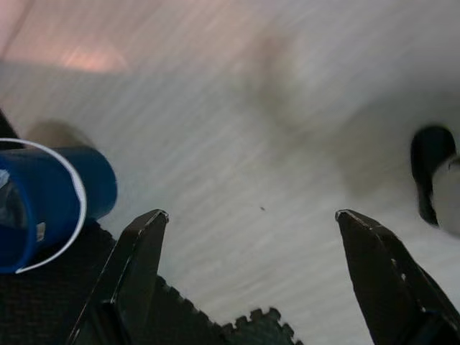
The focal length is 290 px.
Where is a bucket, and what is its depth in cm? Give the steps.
Pixel: (75, 190)
Opposite edges: (58, 149), (58, 256)
Size in pixels = 256 - 149 = 107 px
Actual size ~ 23.3 cm
Depth = focal length * actual size / size in pixels = 290 * 23.3 / 107 = 63.1 cm
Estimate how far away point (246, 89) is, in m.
0.603
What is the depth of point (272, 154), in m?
0.613
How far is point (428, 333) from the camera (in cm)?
6.5
